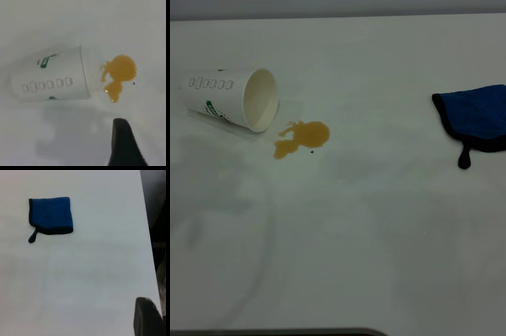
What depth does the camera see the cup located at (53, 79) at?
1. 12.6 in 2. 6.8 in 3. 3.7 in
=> 1.
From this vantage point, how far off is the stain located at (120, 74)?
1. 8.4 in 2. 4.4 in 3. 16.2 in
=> 3.
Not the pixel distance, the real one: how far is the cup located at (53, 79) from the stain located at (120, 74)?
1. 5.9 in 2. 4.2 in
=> 1.
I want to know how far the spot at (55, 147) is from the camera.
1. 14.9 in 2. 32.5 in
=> 1.
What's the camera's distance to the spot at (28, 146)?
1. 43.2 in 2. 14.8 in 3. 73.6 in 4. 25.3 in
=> 2.
